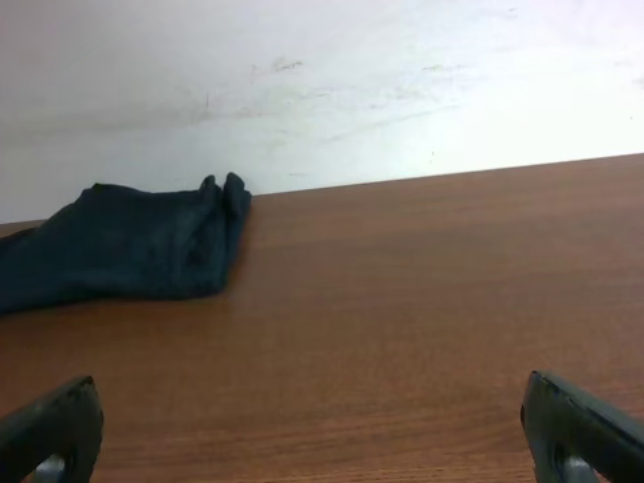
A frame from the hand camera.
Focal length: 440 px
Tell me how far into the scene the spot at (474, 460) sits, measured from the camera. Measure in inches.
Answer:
10.2 inches
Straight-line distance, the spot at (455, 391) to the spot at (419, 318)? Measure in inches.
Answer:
3.2 inches
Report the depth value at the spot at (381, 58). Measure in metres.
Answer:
0.555 metres
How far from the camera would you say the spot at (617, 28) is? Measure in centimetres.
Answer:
53.5 centimetres
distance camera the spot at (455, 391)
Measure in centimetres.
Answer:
30.6 centimetres
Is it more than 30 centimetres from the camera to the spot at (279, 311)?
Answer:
Yes
